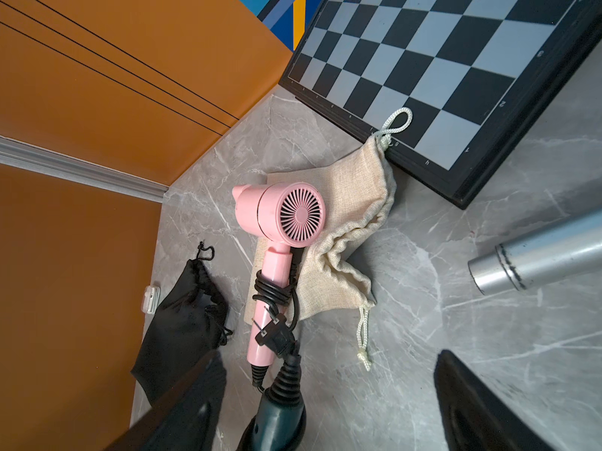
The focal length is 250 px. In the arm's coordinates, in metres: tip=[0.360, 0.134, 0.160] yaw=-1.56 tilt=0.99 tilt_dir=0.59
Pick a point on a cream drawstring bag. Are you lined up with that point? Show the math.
Cream drawstring bag: at (355, 185)
Spot straight below the gripper: (449, 335)
Offset right in the image ~ -0.065 m
Offset up in the image ~ 0.131 m
Image right, in the arm's axes = (cos(yaw), sin(yaw)) = (cos(-1.56), sin(-1.56)) = (0.011, -1.000)
Image up, in the arm's axes = (-sin(yaw), cos(yaw)) = (1.000, 0.011)
Move = offset right * image right + offset up * image up = -0.065 * (0.011, -1.000) + 0.131 * (1.000, 0.011) = (0.130, 0.066) m
Target = tip + move = (0.360, 0.134) + (0.130, 0.066) = (0.490, 0.200) m
Distance to move = sqrt(0.130**2 + 0.066**2) = 0.146 m
Lined up (within 0.02 m)? 0.146 >= 0.02, so no
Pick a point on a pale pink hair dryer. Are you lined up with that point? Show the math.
Pale pink hair dryer: at (280, 210)
Spot straight below the gripper: (449, 335)
Offset right in the image ~ -0.125 m
Offset up in the image ~ 0.105 m
Image right, in the arm's axes = (cos(yaw), sin(yaw)) = (cos(-1.56), sin(-1.56)) = (0.011, -1.000)
Image up, in the arm's axes = (-sin(yaw), cos(yaw)) = (1.000, 0.011)
Move = offset right * image right + offset up * image up = -0.125 * (0.011, -1.000) + 0.105 * (1.000, 0.011) = (0.104, 0.126) m
Target = tip + move = (0.360, 0.134) + (0.104, 0.126) = (0.464, 0.260) m
Distance to move = sqrt(0.104**2 + 0.126**2) = 0.163 m
Lined up (within 0.02 m)? 0.163 >= 0.02, so no
